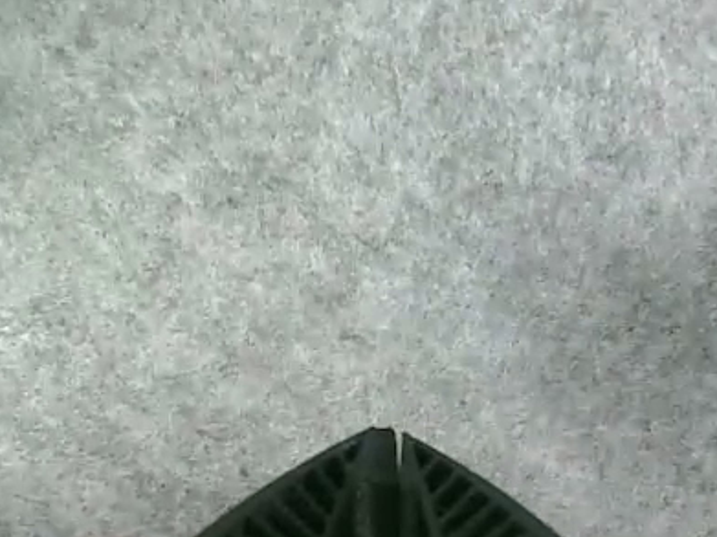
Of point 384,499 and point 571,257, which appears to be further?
point 571,257

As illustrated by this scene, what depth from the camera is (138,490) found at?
0.654ft

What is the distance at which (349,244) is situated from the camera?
187 mm

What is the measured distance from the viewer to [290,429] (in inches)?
7.69

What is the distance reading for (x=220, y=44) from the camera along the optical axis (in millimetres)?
180

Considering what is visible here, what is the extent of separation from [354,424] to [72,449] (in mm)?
65

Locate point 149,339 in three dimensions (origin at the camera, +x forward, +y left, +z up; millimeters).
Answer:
(193, 47, -16)

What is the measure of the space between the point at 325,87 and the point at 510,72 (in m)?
0.04

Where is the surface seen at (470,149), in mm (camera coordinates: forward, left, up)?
(182, -25, 26)

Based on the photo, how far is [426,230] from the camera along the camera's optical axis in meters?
0.18

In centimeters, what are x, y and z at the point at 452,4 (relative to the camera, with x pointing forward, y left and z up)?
(17.7, -2.0, 5.5)

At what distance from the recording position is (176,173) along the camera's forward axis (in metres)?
0.19

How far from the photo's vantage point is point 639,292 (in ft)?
0.61

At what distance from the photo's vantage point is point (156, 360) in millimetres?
193

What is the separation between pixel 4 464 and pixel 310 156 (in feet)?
0.33

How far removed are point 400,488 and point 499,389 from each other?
2.91 inches

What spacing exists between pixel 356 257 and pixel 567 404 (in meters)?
0.06

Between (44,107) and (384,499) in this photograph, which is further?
(44,107)

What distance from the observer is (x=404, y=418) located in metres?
0.19

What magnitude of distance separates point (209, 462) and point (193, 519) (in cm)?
1.5

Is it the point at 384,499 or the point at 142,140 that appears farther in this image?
the point at 142,140
